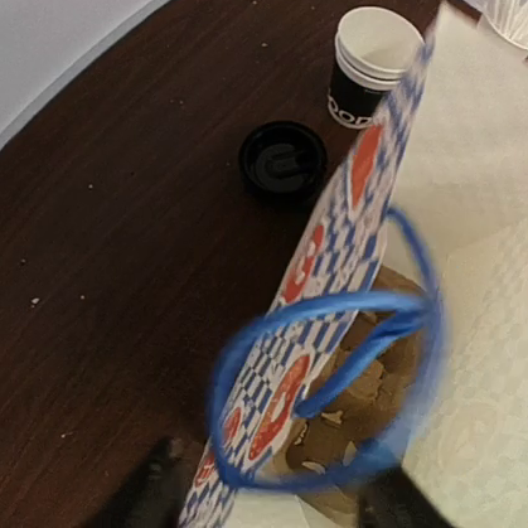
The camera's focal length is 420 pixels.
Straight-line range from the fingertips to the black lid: 37.8 cm.
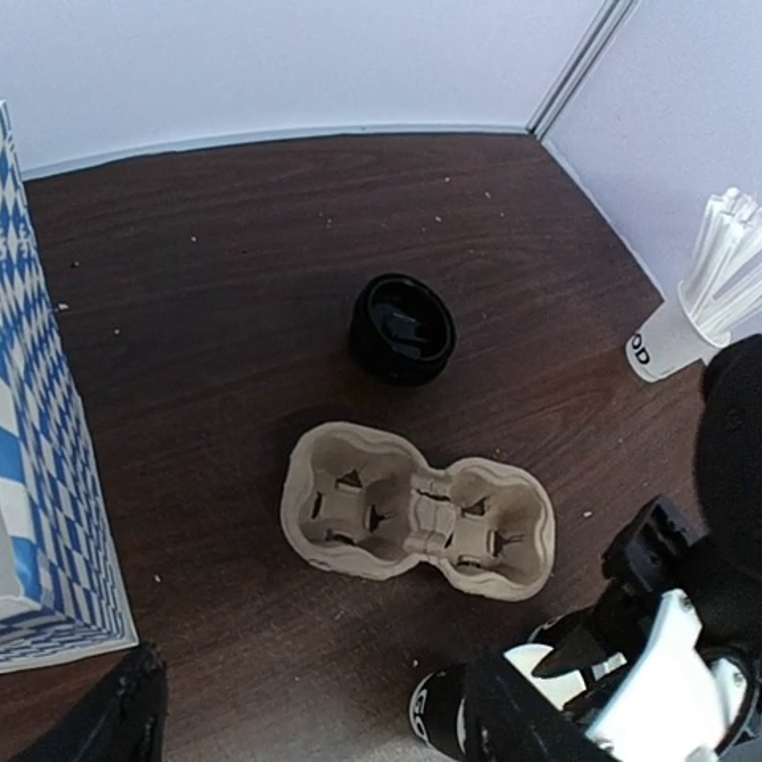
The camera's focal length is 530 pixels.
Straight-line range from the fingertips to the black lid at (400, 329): 37.6 cm.
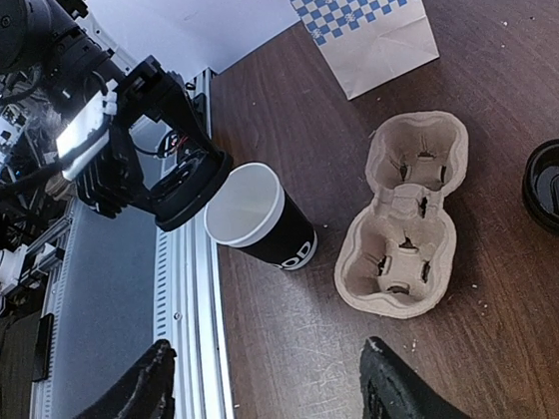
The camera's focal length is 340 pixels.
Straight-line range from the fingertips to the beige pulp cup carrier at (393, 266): 25.2 cm.
